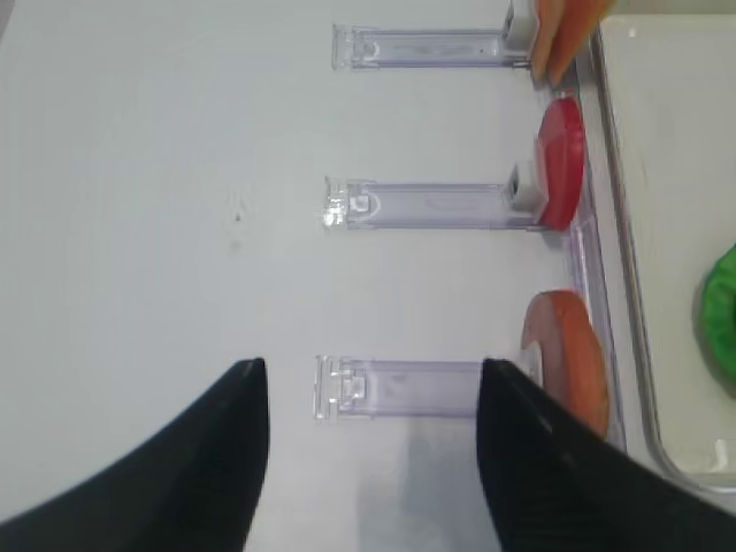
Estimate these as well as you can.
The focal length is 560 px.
Say which is more distant from the camera: the point at [122, 489] or the point at [620, 217]. Answer: the point at [620, 217]
The point at [703, 365] — depth? Answer: 354 mm
Find the real distance, not the image one, between the point at [703, 365] and the point at [462, 498]. Answer: 171 mm
I want the one farther from the camera, the point at [270, 345] or the point at [160, 518]. Answer: the point at [270, 345]
how far the point at [270, 345] from the point at [620, 217] Answer: 250 mm
Depth to the point at [604, 263], please. Answer: 374 mm
